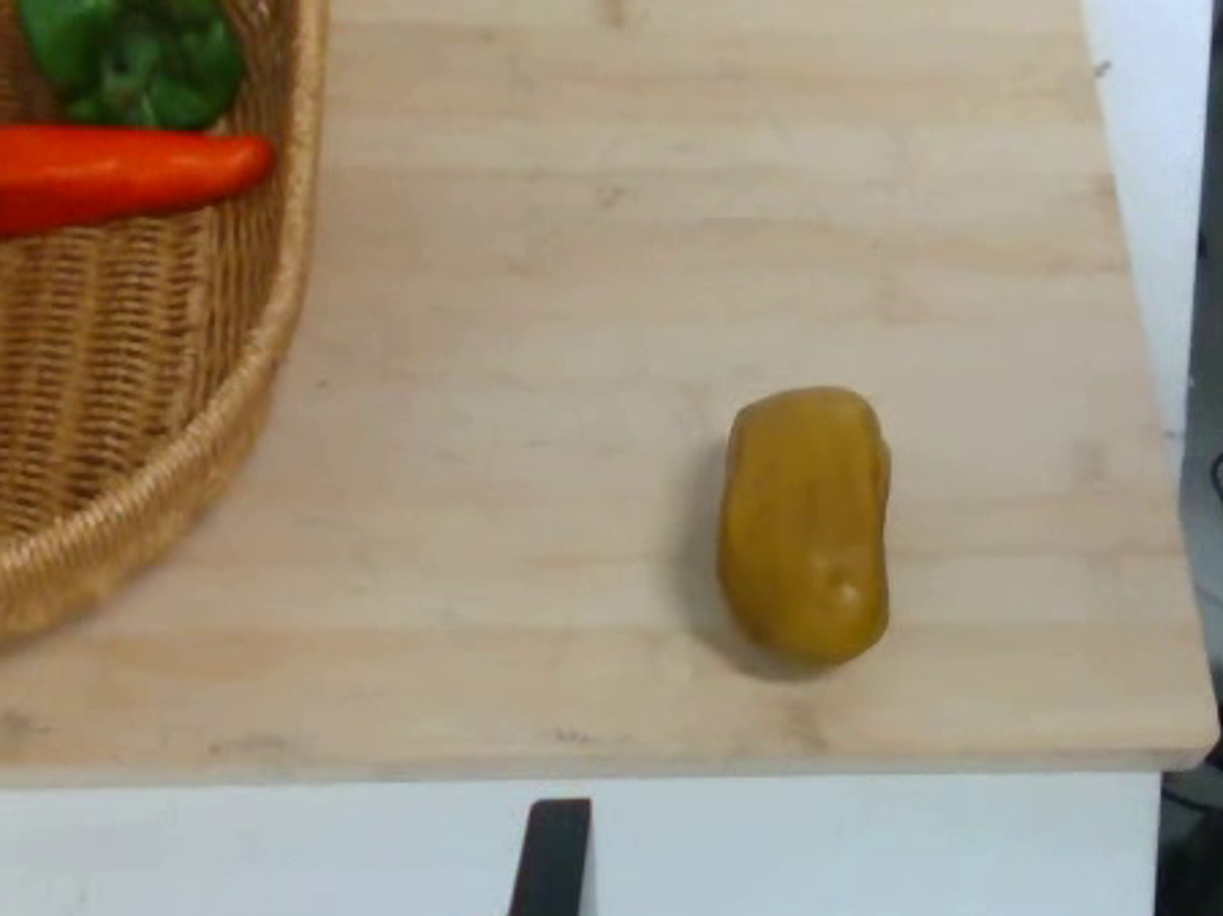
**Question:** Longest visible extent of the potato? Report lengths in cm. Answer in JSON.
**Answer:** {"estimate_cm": 9.0}

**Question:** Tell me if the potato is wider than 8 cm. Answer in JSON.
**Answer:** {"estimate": false}

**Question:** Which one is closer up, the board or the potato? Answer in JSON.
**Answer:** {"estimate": "potato"}

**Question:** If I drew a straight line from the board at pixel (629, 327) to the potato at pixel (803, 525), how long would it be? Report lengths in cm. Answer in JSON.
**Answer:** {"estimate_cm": 13.0}

